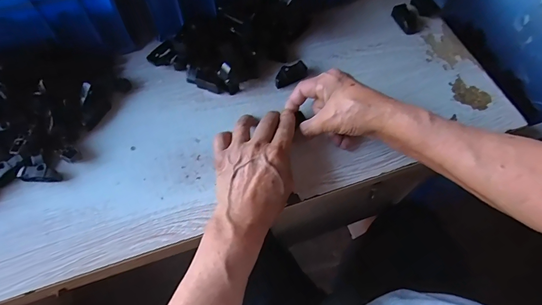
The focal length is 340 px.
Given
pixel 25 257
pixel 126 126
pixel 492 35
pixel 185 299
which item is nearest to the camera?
pixel 185 299

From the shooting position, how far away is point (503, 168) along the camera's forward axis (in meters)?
0.316

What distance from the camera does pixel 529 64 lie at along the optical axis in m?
0.803

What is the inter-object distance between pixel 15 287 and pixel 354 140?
1.352 feet

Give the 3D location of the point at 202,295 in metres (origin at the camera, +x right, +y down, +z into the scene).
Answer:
(-0.063, 0.131, 0.313)

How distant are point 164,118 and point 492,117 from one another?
0.451 meters

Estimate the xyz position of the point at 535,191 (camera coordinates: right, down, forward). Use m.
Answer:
(0.233, 0.034, 0.301)

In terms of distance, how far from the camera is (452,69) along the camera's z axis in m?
0.501

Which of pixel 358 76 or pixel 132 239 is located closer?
pixel 132 239

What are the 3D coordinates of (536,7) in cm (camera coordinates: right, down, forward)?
(56.2, -30.6, 72.4)

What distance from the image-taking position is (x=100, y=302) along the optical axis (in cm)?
100.9

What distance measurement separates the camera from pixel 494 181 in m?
0.318

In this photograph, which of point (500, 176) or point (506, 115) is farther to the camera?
point (506, 115)

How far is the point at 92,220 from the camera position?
1.316ft

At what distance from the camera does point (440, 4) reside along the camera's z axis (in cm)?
87.3

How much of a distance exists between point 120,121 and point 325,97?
0.275 m

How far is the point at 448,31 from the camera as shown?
52.9 cm

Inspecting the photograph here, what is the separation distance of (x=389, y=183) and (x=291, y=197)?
18.26 inches

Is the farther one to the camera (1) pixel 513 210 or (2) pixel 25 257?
(2) pixel 25 257

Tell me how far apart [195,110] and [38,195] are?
0.217m

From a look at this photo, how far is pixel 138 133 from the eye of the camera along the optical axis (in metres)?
0.456

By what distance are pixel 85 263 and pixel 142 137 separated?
16.5 centimetres

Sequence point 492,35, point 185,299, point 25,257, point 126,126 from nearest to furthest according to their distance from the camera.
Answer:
1. point 185,299
2. point 25,257
3. point 126,126
4. point 492,35
